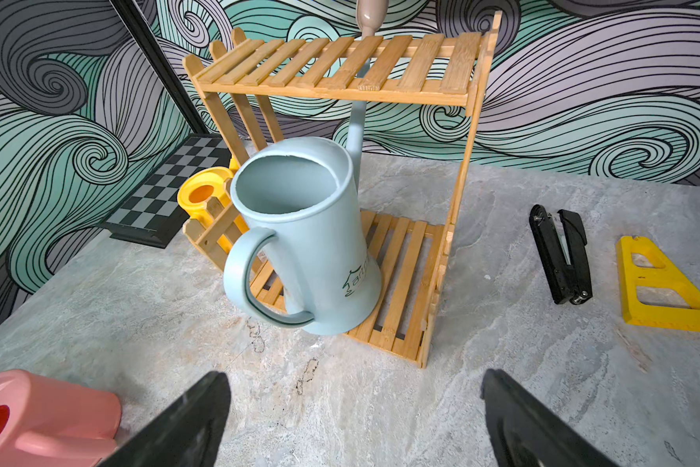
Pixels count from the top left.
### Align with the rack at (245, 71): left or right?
left

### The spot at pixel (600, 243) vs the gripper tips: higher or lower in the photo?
higher

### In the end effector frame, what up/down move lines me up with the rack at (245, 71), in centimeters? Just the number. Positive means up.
10.6

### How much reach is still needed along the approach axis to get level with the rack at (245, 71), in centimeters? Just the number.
26.1

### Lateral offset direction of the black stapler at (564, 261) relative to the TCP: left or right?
right

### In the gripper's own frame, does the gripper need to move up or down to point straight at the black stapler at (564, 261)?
down

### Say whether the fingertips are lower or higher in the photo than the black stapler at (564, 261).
lower

